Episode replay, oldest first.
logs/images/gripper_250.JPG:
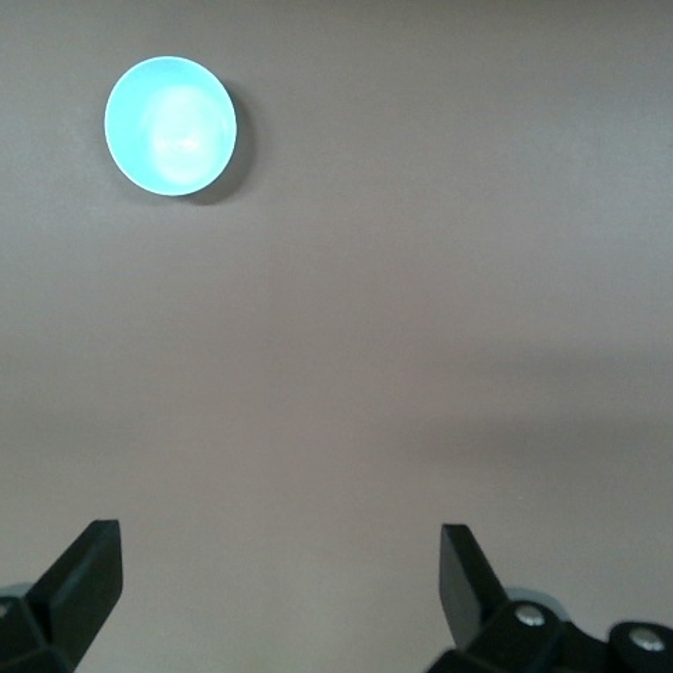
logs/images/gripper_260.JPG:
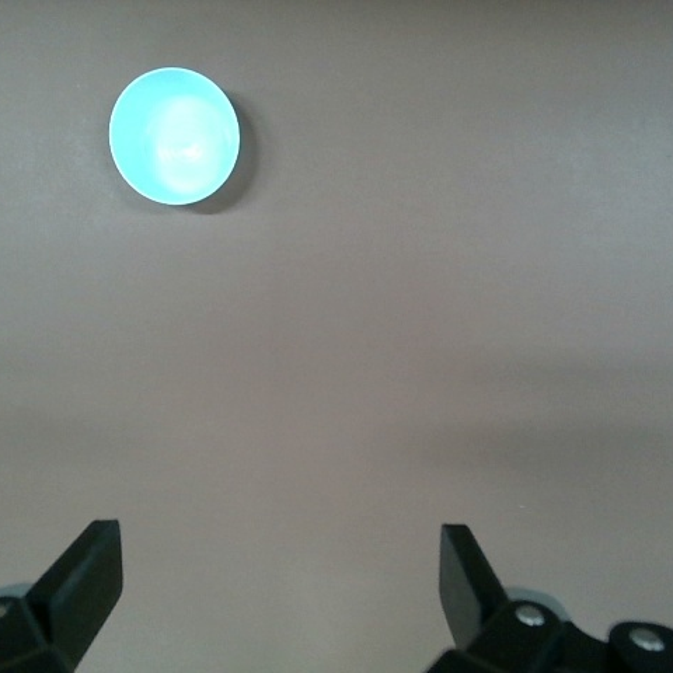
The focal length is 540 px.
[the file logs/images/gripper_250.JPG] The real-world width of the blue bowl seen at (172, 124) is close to 121 mm.
